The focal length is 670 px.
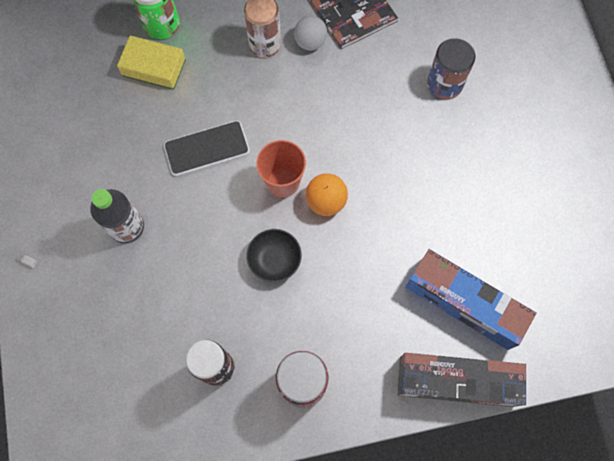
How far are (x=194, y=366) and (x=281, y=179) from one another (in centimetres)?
41.4

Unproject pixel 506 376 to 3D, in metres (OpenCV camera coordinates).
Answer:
(0.331, 0.241, 1.103)

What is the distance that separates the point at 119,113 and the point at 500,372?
867mm

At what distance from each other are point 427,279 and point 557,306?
25.8 centimetres

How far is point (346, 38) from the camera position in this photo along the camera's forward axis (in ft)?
4.468

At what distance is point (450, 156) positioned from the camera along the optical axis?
1298 millimetres

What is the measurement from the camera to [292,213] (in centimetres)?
126.6

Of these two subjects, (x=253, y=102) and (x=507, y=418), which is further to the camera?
(x=507, y=418)

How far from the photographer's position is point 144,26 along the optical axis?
4.422 ft

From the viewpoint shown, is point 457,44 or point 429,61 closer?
point 457,44

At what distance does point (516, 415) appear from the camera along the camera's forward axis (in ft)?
5.841

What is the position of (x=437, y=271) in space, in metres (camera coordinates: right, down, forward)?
(0.226, 0.071, 1.160)

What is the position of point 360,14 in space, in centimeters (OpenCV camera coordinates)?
(11.0, -44.5, 137.8)

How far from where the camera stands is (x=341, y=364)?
1183mm

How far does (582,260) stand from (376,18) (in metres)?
0.629

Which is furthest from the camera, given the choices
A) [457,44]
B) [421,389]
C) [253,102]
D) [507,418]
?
[507,418]

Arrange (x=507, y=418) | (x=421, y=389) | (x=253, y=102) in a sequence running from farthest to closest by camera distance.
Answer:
(x=507, y=418) → (x=253, y=102) → (x=421, y=389)

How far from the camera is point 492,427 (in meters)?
1.771

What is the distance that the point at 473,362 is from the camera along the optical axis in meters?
1.110

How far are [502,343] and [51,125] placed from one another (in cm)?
95.3

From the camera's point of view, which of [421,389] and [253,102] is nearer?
[421,389]

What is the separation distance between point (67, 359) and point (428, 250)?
66.9 cm

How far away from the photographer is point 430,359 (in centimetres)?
111.1
